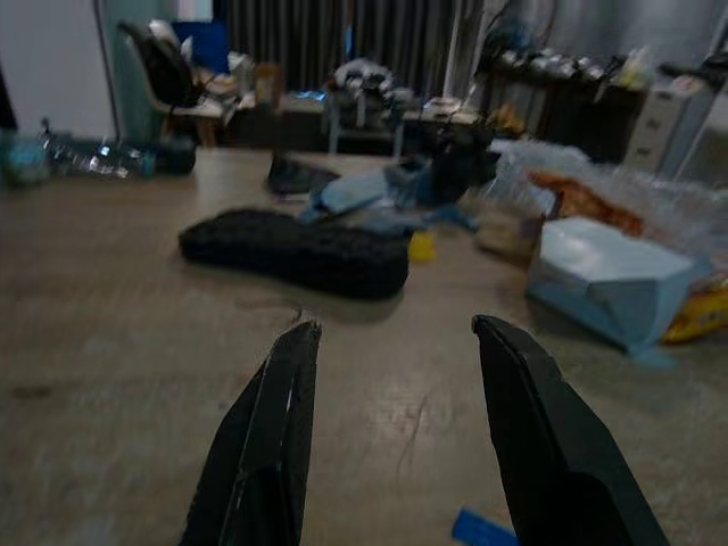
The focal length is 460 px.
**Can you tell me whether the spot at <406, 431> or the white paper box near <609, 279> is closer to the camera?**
That would be the spot at <406, 431>.

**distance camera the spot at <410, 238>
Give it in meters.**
Looks like 0.489m.

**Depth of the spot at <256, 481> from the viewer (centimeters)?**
Looks like 6.6cm.

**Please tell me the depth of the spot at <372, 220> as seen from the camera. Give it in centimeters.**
50.8cm, roughly.

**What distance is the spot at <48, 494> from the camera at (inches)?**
8.2in from the camera.

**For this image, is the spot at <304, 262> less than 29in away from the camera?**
yep

